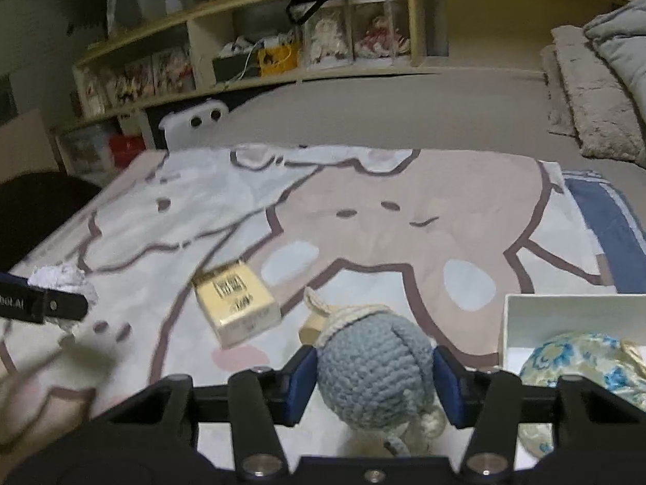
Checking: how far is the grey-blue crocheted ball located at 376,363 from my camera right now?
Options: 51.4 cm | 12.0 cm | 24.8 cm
12.0 cm
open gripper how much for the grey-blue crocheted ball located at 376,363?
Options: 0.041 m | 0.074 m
0.041 m
